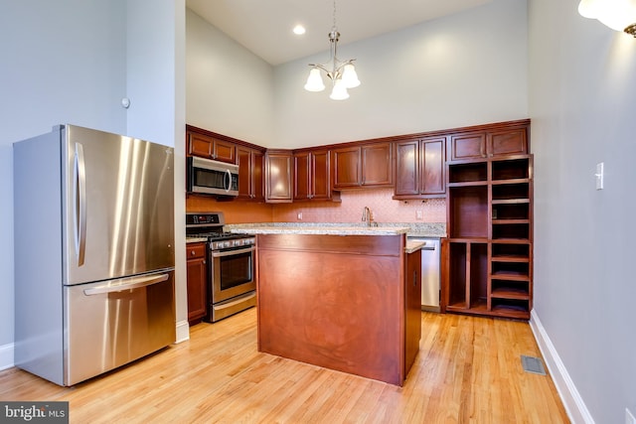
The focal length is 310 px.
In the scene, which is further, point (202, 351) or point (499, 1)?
point (499, 1)

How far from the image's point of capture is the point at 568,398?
1.87 m

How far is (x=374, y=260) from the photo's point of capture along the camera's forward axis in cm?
226

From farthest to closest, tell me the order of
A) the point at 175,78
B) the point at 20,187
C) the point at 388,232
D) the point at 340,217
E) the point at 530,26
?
1. the point at 340,217
2. the point at 530,26
3. the point at 175,78
4. the point at 20,187
5. the point at 388,232

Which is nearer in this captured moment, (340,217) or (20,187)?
(20,187)

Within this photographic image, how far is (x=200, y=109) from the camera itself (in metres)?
4.30

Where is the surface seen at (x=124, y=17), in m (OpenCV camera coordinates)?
(-2.10, -2.11, 3.35)

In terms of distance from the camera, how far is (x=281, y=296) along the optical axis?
2.67 m

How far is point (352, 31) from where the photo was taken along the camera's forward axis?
469cm

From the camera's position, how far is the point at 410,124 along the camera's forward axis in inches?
181

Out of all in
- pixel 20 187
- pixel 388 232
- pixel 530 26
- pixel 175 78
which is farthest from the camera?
pixel 530 26

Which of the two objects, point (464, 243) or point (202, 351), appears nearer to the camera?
point (202, 351)

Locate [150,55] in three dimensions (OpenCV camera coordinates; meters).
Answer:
(-1.72, -1.61, 3.18)

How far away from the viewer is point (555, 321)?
7.86 ft

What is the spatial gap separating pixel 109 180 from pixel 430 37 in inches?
176

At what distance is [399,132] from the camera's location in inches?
184

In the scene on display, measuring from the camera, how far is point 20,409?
2.01m

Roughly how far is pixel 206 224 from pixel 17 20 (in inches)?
101

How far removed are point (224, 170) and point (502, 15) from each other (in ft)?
13.7

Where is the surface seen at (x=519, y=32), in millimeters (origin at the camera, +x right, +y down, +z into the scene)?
(2568, -2296, 3947)

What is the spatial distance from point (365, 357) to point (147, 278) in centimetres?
190

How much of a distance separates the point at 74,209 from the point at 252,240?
223cm

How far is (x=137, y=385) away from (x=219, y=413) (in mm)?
784
